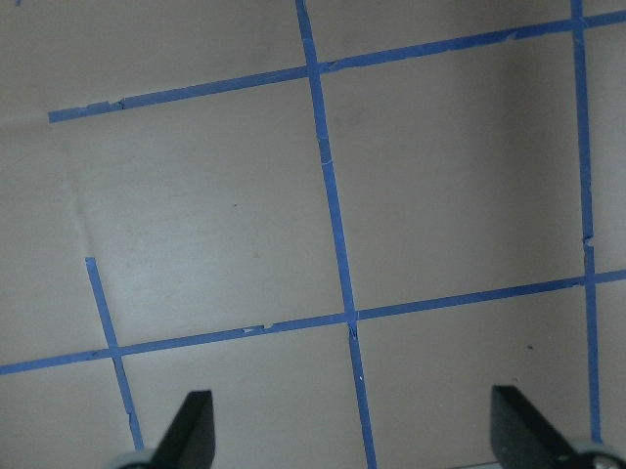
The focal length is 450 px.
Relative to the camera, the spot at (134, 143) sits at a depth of 42 cm.
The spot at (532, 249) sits 44 cm from the camera.
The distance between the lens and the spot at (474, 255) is 45 cm.
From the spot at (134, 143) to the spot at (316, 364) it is 28 cm.
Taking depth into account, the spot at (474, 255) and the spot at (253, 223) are 22 cm apart.
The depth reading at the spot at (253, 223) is 44 cm.
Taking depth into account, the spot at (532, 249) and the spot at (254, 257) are 27 cm apart.
